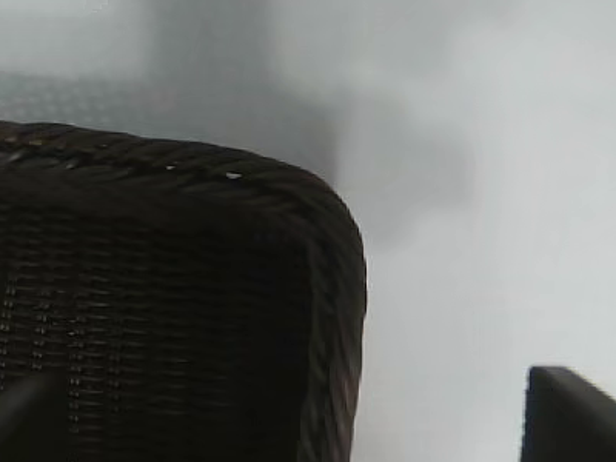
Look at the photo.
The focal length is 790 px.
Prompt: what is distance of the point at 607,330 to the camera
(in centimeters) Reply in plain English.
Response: The distance from the camera to the point at 607,330 is 30.5 centimeters.

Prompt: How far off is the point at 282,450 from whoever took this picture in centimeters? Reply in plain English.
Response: From where the picture was taken, the point at 282,450 is about 33.6 centimeters away.

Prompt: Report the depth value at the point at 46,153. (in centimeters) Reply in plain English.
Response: In this image, the depth of the point at 46,153 is roughly 24.5 centimeters.

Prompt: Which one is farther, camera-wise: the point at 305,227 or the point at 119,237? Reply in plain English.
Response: Of the point at 305,227 and the point at 119,237, the one with the larger depth is the point at 119,237.

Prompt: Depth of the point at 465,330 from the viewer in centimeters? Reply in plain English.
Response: The point at 465,330 appears at a camera distance of 31.9 centimeters.

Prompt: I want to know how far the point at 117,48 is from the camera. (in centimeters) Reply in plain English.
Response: In camera coordinates, the point at 117,48 has a depth of 36.9 centimeters.

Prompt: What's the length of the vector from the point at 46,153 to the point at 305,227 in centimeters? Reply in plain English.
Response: Between the point at 46,153 and the point at 305,227, the distance is 8.8 centimeters.

